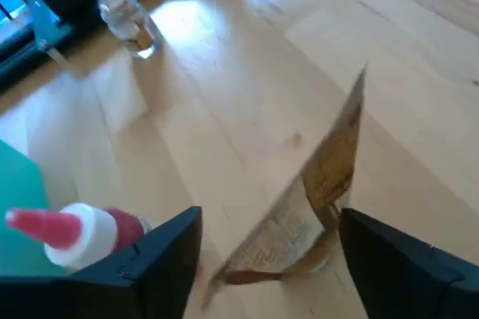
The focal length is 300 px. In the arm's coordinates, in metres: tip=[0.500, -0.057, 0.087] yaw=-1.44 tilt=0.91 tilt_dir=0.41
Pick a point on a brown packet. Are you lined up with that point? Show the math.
Brown packet: at (288, 247)
Where the gripper would land, going straight down: (275, 227)
Error right in the picture ≈ 0.001 m
Error up in the picture ≈ -0.004 m
Picture right, in the arm's axes = (cos(yaw), sin(yaw)) = (cos(-1.44), sin(-1.44)) = (0.130, -0.991)
Picture up, in the arm's axes = (-sin(yaw), cos(yaw)) = (0.991, 0.130)
Move = error right · picture right + error up · picture up = 0.001 · (0.130, -0.991) + (-0.004) · (0.991, 0.130) = (-0.004, -0.002) m
Goal = tip + move = (0.500, -0.057) + (-0.004, -0.002) = (0.496, -0.059) m
Distance to move = √((-0.004)² + (-0.002)²) = 0.004 m
Lined up (within 0.02 m)? 0.004 < 0.02, so yes
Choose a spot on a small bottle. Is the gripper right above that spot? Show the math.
Small bottle: at (84, 233)
Where the gripper would land, going straight down: (275, 227)
Error right in the picture ≈ -0.078 m
Error up in the picture ≈ 0.000 m
Picture right, in the arm's axes = (cos(yaw), sin(yaw)) = (cos(-1.44), sin(-1.44)) = (0.130, -0.991)
Picture up, in the arm's axes = (-sin(yaw), cos(yaw)) = (0.991, 0.130)
Move = error right · picture right + error up · picture up = -0.078 · (0.130, -0.991) + 0.000 · (0.991, 0.130) = (-0.010, 0.077) m
Goal = tip + move = (0.500, -0.057) + (-0.010, 0.077) = (0.490, 0.020) m
Distance to move = √((-0.010)² + 0.077²) = 0.078 m
Lined up (within 0.02 m)? 0.078 ≥ 0.02, so no
